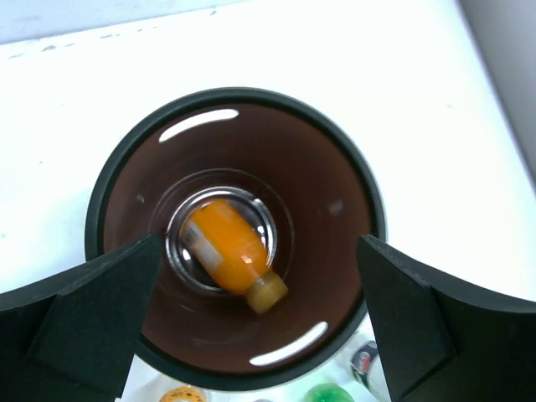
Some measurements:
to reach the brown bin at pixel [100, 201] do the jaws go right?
no
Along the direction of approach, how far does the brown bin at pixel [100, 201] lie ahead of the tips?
4.2 centimetres
